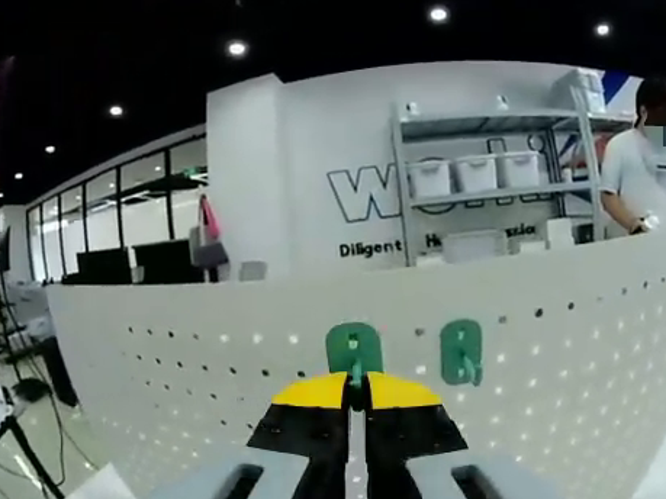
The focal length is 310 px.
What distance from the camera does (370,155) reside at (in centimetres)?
252.4

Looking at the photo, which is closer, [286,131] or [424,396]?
[424,396]

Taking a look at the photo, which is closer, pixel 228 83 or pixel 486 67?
pixel 486 67

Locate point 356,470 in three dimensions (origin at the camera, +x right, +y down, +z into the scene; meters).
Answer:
(0.014, 0.171, 0.191)

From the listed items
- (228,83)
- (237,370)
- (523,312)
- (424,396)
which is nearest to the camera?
(424,396)

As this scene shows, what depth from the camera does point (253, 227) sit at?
249.1cm

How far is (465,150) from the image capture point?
2359 millimetres

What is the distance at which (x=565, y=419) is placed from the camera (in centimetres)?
15.6

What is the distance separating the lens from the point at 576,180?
1809 mm

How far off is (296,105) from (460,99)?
4.950 feet

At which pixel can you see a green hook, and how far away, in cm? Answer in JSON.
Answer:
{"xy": [353, 347], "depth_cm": 13.4}

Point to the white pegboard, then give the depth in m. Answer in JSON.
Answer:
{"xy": [570, 351], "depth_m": 0.152}

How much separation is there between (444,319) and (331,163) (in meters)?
2.549

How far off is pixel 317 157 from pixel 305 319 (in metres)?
2.572

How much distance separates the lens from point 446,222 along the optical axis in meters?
2.424

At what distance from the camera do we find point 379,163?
2.518 meters

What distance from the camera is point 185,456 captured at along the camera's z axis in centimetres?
22.8

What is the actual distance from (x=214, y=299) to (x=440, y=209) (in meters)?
2.458

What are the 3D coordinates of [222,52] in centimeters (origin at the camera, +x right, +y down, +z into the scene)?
(-115.7, -194.3, 248.2)
